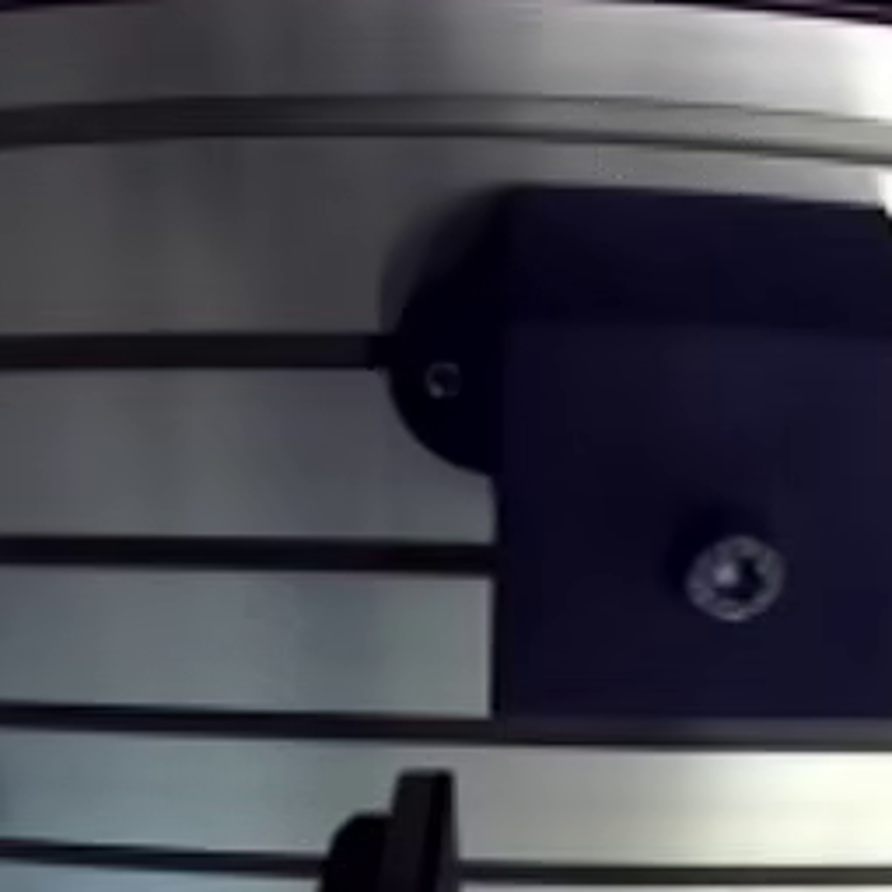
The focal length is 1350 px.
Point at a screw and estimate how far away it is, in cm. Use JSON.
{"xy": [739, 568], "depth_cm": 21.0}
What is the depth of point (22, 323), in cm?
25.9
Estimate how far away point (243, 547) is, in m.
0.30
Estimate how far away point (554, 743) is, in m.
0.33
